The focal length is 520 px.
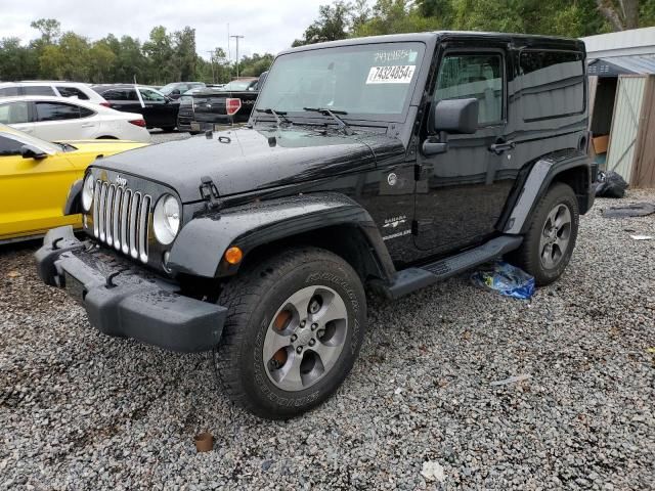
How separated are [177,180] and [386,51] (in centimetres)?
170

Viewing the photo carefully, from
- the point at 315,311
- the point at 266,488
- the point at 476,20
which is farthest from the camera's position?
the point at 476,20

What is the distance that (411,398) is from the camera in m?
2.92

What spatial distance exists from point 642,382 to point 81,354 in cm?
346

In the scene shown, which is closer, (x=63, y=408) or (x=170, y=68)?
(x=63, y=408)

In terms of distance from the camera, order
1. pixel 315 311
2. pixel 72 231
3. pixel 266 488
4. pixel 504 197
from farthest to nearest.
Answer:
1. pixel 504 197
2. pixel 72 231
3. pixel 315 311
4. pixel 266 488

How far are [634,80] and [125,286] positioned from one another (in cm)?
913

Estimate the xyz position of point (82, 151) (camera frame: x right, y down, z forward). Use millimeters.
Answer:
(-2562, -979, 5445)

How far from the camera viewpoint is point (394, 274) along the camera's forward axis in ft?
9.95

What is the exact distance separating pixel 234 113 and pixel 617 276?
367 centimetres

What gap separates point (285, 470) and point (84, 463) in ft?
3.08

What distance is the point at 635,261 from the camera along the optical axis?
5133mm

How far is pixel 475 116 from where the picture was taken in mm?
2963

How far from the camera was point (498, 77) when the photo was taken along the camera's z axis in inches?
146

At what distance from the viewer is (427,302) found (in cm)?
414

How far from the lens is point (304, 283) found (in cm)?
256

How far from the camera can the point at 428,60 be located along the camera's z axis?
3205 mm

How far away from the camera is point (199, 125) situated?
408cm

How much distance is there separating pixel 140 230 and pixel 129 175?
1.17 feet

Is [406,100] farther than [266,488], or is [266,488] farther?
[406,100]

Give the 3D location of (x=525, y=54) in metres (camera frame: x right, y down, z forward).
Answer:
(1.48, -1.43, 3.89)

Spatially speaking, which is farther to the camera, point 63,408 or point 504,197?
point 504,197

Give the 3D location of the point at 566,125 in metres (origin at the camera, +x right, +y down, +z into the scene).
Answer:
(2.01, -1.01, 4.39)
